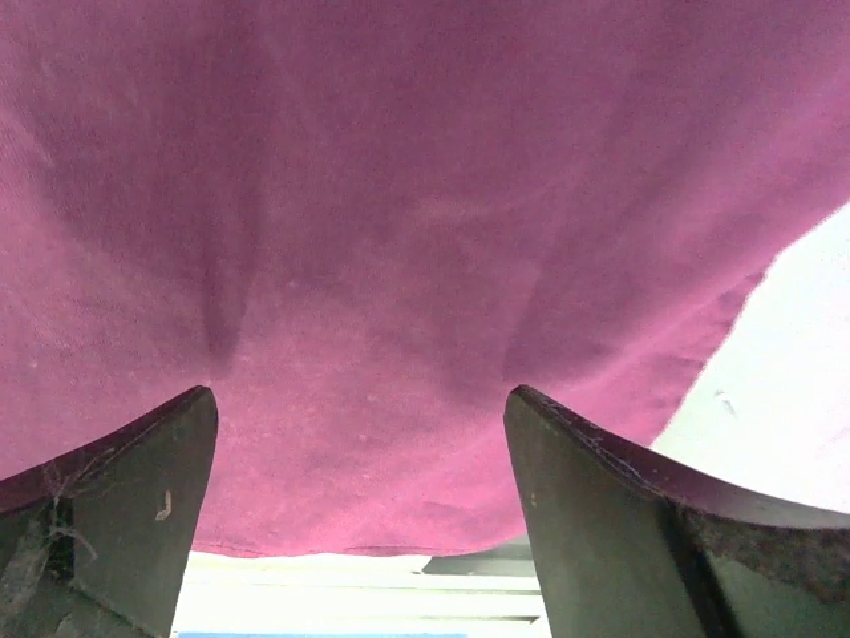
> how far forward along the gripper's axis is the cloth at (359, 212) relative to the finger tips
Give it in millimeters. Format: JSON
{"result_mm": 23}
